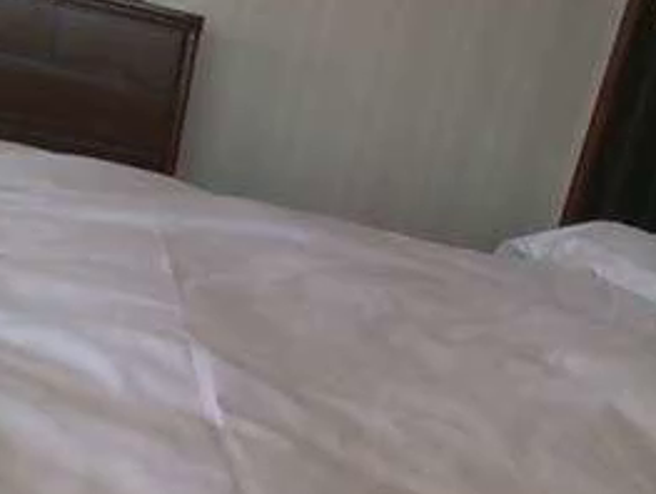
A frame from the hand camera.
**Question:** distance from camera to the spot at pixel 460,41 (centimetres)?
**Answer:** It's 362.8 centimetres away.

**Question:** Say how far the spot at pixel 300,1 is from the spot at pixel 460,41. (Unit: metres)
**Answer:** The distance is about 0.597 metres.

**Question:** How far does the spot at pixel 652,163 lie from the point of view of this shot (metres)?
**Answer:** It's about 3.706 metres away.

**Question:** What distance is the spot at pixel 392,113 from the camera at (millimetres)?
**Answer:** The spot at pixel 392,113 sits about 3627 millimetres away.

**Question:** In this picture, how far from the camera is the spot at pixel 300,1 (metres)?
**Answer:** Depth: 3.454 metres.

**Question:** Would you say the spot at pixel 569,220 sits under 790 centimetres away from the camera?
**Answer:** yes

